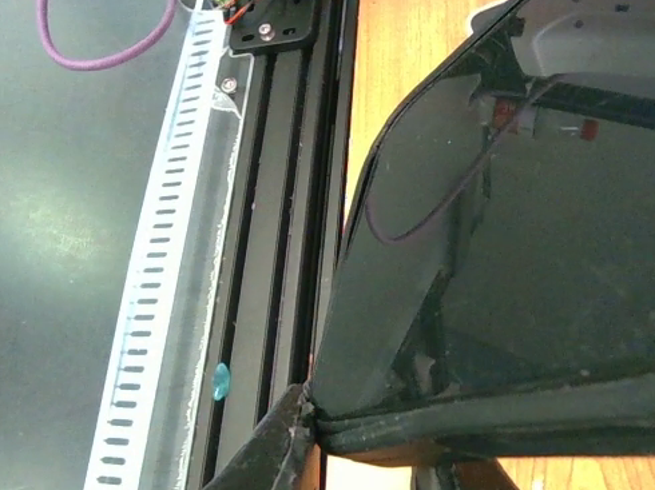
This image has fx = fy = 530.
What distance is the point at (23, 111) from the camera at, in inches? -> Close to 19.0 in.
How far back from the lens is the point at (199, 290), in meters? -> I'd say 0.356 m.
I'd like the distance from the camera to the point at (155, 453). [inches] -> Depth: 12.9 in.
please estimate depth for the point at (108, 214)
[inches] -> Somewhere near 16.0 in.
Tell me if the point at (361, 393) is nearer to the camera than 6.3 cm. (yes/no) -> no
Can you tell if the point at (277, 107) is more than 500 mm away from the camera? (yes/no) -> no
